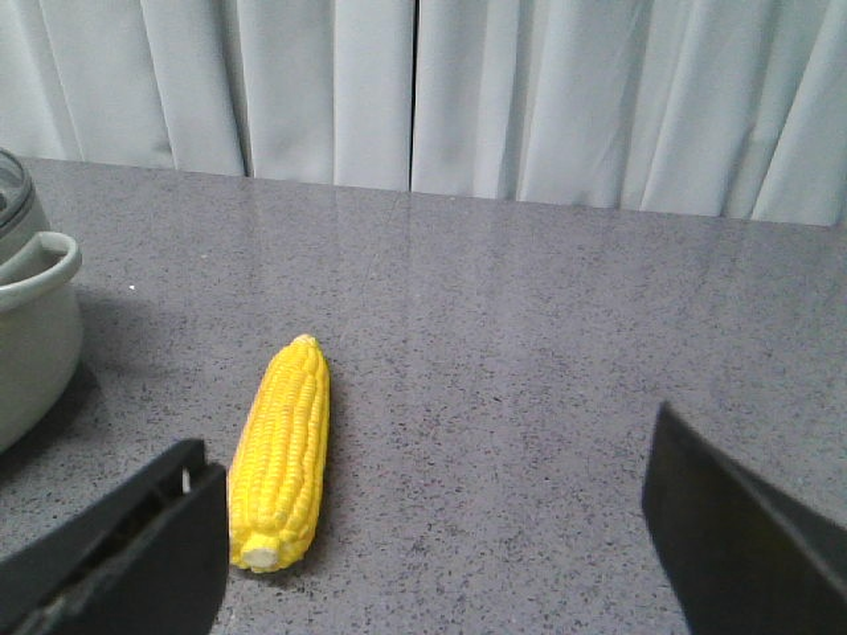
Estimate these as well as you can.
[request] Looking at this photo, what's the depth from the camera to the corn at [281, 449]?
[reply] Depth: 34.3 cm.
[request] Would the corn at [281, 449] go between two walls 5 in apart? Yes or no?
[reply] Yes.
